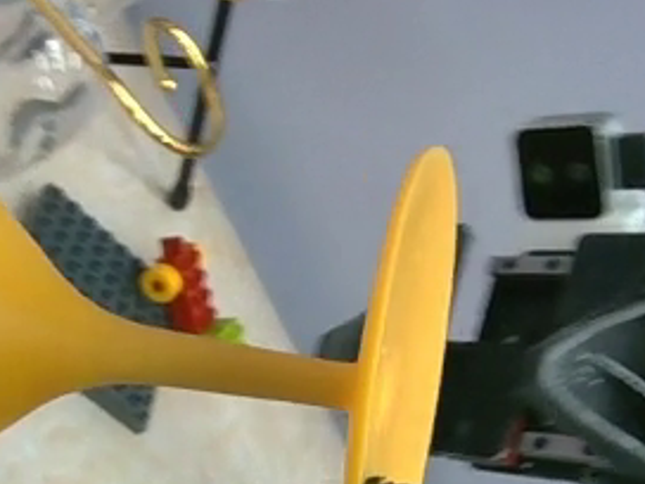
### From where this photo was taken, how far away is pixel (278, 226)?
Approximately 102 centimetres.

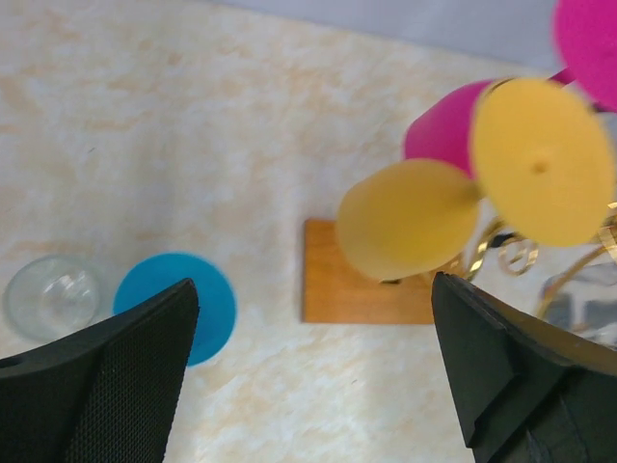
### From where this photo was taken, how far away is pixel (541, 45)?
Approximately 62 centimetres.

